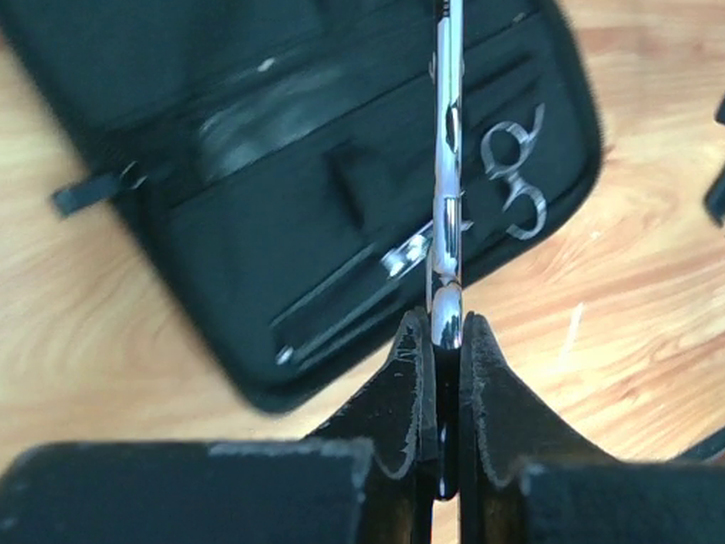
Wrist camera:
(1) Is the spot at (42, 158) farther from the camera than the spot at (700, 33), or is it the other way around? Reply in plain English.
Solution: Of the spot at (42, 158) and the spot at (700, 33), the more remote from the camera is the spot at (700, 33).
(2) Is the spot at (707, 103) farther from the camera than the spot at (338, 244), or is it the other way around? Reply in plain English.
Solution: Of the spot at (707, 103) and the spot at (338, 244), the more remote from the camera is the spot at (707, 103).
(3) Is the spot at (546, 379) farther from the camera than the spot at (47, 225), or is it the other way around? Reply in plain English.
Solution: Of the spot at (546, 379) and the spot at (47, 225), the more remote from the camera is the spot at (546, 379).
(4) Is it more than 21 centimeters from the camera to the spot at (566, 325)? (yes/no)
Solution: yes
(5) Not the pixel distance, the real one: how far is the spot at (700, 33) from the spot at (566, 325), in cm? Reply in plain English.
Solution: The real-world distance between the spot at (700, 33) and the spot at (566, 325) is approximately 20.6 centimeters.
